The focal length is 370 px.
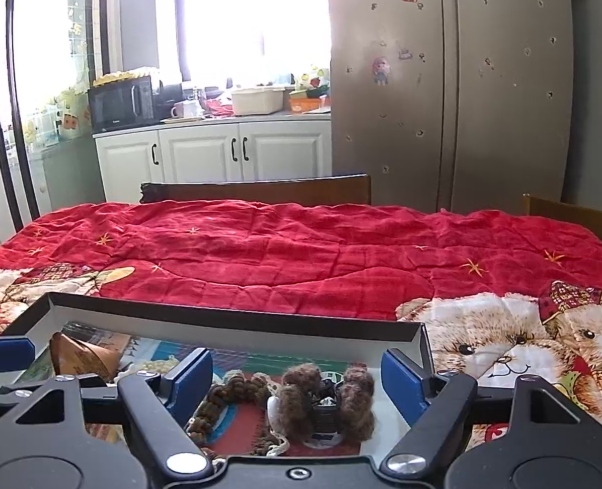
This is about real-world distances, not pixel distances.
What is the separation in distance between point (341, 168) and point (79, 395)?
1.303 meters

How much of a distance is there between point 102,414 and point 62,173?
2.152 meters

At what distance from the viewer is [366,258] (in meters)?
0.402

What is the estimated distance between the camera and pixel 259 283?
0.361m

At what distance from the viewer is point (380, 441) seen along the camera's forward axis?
0.184 meters

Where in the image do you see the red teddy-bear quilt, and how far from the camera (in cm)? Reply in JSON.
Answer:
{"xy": [301, 254], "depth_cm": 40.6}

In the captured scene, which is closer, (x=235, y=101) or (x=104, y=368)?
(x=104, y=368)

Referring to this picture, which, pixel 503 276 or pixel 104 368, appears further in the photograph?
pixel 503 276

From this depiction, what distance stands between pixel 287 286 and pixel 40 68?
6.799ft

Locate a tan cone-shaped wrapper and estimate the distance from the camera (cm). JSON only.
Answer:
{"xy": [82, 357], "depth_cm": 20.5}

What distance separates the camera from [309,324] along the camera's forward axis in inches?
9.78

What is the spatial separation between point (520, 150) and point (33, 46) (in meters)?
2.346

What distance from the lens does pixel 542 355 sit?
0.239m

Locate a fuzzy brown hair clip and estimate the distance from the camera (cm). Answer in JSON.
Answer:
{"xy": [326, 400], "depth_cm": 17.7}

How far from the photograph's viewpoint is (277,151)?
169.5 centimetres

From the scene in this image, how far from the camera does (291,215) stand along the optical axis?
51.0cm

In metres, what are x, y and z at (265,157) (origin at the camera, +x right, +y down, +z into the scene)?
(-0.165, -0.408, 1.717)

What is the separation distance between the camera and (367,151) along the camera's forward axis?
1.278 m

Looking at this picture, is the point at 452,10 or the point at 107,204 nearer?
the point at 107,204

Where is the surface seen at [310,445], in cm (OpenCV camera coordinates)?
(0.6, 11.1, 18.6)
